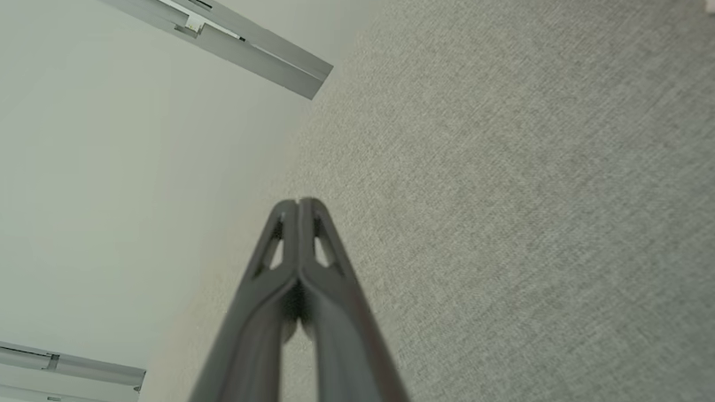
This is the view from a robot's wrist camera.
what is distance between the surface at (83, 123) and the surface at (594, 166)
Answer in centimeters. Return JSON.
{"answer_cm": 77.4}

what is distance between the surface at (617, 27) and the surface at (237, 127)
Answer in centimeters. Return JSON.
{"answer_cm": 67.1}

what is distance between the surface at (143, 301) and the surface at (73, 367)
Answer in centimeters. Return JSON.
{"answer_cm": 34.9}

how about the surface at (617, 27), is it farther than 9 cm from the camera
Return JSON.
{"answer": true}

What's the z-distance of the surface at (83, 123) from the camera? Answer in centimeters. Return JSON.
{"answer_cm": 69.2}

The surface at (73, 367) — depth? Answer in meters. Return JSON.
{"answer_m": 1.118}

